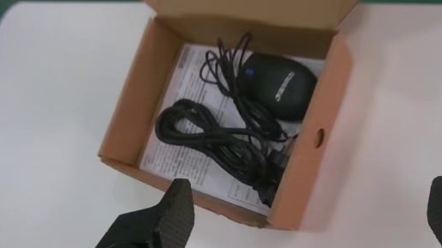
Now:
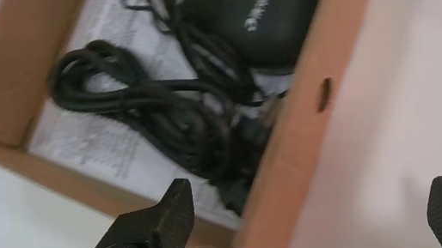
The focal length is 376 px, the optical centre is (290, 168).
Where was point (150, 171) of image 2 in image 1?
[216, 181]
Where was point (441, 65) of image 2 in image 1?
[389, 120]
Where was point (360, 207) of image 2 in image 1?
[341, 203]
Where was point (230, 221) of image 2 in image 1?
[265, 211]
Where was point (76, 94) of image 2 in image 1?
[172, 133]
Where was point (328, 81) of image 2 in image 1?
[322, 129]
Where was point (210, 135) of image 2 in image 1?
[254, 161]
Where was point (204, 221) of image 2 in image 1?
[251, 211]
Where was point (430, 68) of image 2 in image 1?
[383, 121]
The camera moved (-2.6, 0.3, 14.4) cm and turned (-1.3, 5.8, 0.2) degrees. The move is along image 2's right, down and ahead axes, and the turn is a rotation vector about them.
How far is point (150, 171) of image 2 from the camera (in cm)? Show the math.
Same point in image 1: (216, 181)
Lens distortion: small
Corrected for the turn = (216, 181) rotated by (1.3, -5.8, -0.2) degrees = (176, 173)
Parallax in x = 176 − 150 = 26 px
Pixels from centre = 176 − 290 = -114 px
Depth = (focal length × move right − pixels from centre × move ahead) ÷ parallax = (376 × (-2.6) − (-114) × 14.4) ÷ 26 = (-977.6 − (-1641.6)) ÷ 26 = 664 ÷ 26 = 25.5 cm
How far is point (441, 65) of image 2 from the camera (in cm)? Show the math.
Same point in image 1: (389, 120)
Lens distortion: small
Corrected for the turn = (389, 120) rotated by (1.3, -5.8, -0.2) degrees = (349, 112)
Parallax in x = 349 − 441 = -92 px
Pixels from centre = 349 − 290 = 59 px
Depth = (focal length × move right − pixels from centre × move ahead) ÷ parallax = (376 × (-2.6) − 59 × 14.4) ÷ (-92) = (-977.6 − 849.6) ÷ (-92) = -1827.2 ÷ (-92) = 19.9 cm
